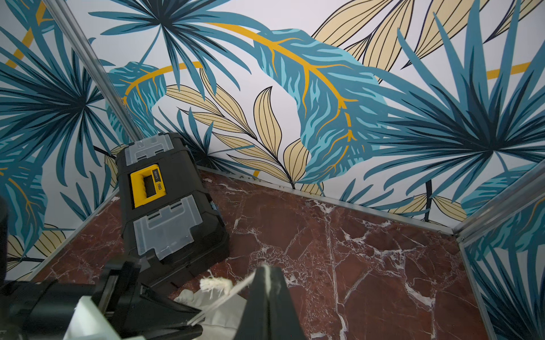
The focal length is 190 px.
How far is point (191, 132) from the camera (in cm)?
69.4
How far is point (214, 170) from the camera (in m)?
0.785
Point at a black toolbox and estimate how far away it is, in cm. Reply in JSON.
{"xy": [174, 234], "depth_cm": 40.0}
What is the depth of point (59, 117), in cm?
56.3
